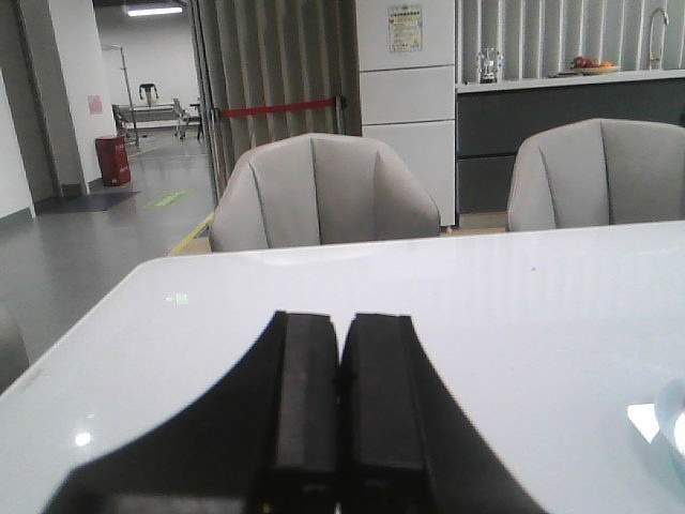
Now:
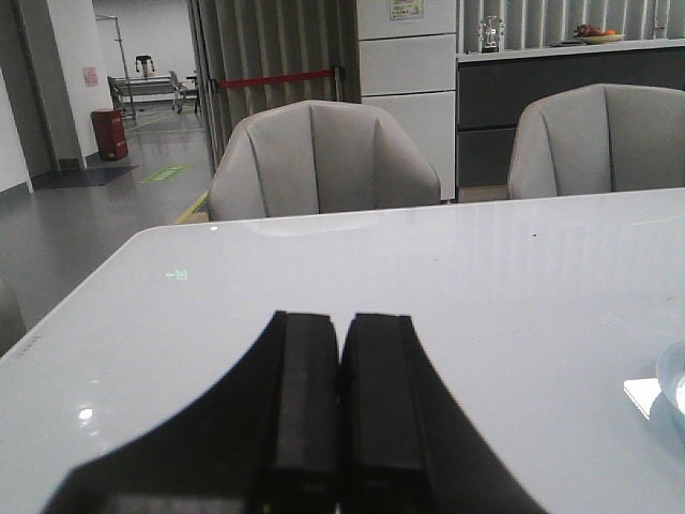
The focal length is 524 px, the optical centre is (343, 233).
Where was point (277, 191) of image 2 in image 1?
[279, 222]
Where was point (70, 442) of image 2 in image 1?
hidden
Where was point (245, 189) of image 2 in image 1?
[248, 219]
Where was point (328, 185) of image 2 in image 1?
[329, 217]
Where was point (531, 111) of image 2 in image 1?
[528, 146]
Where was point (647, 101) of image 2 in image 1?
[642, 135]
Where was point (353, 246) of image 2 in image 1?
[355, 279]
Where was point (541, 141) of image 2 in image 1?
[539, 174]
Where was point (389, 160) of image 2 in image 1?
[389, 191]
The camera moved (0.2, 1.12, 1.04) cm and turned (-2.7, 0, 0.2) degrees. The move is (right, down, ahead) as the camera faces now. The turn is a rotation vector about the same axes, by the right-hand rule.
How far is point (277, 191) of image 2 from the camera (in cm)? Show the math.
Same point in image 1: (279, 222)
Lens distortion: small
Without the rotation = (279, 222) rotated by (2.7, 0, -0.2) degrees = (279, 197)
Shift in y = 197 − 191 = 6 px, too small to triangulate
Depth ≈ 114.4 cm
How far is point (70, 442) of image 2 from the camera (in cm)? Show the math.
Same point in image 1: hidden, so can't triangulate
Depth ≈ 40.4 cm
